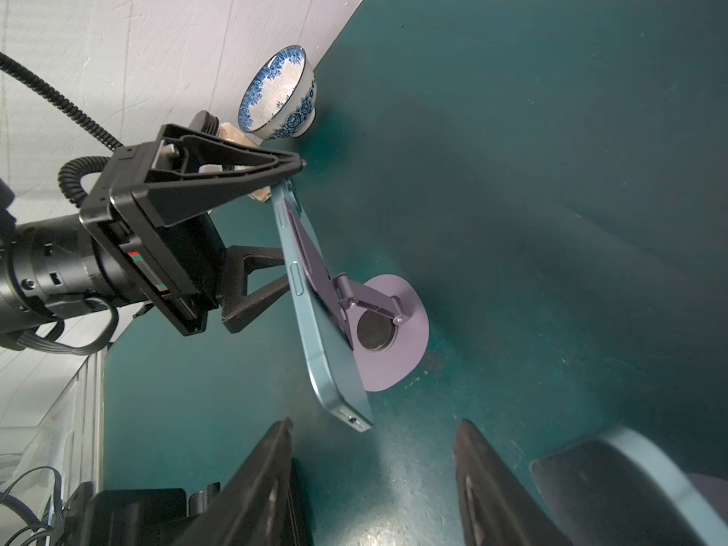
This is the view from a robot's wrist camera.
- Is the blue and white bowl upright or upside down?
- The bowl is upright, with its open side facing up.
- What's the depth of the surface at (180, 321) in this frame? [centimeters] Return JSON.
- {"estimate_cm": 20.1}
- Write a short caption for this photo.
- A black robot gripper reaches for a light blue phone propped on a purple stand on a dark green table.
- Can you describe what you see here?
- I see a black robot arm with its gripper at a light blue phone on a purple stand, on a dark green table with a blue and white bowl near the far edge, while my own dark gripper fingers show at the bottom beside another light blue-edged object.
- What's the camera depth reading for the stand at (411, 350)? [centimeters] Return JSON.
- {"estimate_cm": 22.8}
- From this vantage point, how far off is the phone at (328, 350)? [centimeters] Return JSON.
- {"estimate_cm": 11.7}
